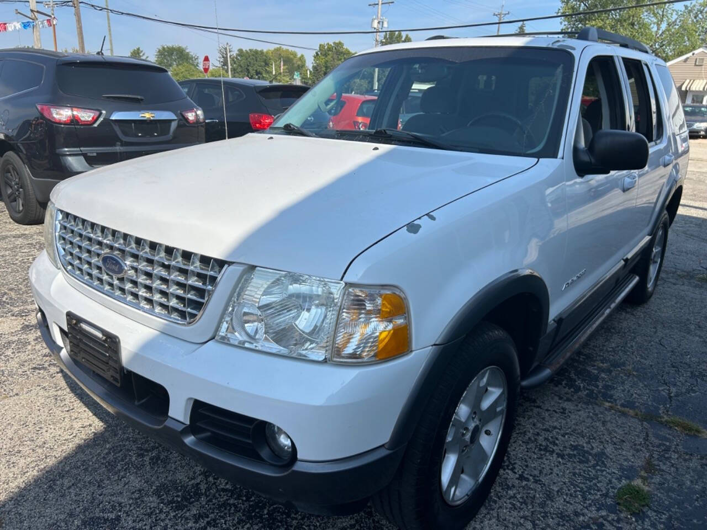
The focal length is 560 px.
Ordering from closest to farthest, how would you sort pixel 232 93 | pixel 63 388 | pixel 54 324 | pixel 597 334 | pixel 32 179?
1. pixel 54 324
2. pixel 63 388
3. pixel 597 334
4. pixel 32 179
5. pixel 232 93

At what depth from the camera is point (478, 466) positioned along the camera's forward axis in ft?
7.11

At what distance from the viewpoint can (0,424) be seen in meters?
2.64

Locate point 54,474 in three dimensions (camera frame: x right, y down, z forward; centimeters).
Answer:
(-125, 88, 233)

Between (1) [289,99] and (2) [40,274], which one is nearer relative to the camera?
(2) [40,274]

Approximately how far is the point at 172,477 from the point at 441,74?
2.37 meters

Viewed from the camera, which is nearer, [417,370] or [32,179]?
[417,370]

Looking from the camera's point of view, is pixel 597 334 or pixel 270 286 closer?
pixel 270 286

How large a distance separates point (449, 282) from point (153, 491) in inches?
59.2

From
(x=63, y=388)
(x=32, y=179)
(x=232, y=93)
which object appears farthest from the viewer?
(x=232, y=93)

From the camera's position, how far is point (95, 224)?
2.06 m

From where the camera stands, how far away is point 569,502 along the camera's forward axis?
7.61 feet

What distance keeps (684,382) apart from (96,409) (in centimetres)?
335

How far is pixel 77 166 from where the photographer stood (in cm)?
548

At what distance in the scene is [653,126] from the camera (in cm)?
390

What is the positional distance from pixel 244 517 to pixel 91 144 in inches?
180

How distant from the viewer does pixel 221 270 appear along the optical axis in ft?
5.47

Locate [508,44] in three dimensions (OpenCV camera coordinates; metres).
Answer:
(0.81, -1.15, 2.91)

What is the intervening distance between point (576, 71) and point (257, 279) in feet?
6.56

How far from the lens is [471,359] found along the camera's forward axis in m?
1.81

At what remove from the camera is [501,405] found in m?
2.21

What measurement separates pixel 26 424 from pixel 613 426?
2.91 metres

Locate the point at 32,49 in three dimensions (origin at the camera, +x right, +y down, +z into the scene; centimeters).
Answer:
(-356, -238, 616)
